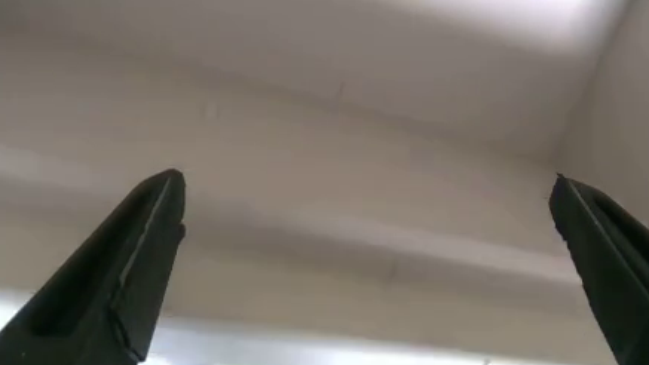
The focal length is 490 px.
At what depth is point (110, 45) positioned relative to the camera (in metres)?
0.27

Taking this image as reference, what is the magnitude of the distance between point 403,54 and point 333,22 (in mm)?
43

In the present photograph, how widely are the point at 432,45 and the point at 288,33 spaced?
80 mm

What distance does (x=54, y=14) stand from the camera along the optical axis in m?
0.26

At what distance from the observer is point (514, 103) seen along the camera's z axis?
29.2 cm

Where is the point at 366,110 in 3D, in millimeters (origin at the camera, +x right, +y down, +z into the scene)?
(25, -42, 289)

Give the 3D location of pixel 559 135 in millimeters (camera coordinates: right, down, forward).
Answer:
(148, -29, 302)

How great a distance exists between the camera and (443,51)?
0.903ft

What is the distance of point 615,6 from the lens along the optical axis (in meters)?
0.25

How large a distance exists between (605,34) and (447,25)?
3.35 inches

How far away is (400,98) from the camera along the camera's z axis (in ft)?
0.94

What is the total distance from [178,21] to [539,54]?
0.20m

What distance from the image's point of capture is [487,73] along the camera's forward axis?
11.10 inches

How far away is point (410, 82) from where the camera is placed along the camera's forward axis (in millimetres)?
283

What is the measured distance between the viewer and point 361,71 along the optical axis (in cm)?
27.9

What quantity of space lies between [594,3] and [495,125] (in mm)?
83

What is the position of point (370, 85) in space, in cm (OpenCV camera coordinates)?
(2.7, -5.6, 28.3)
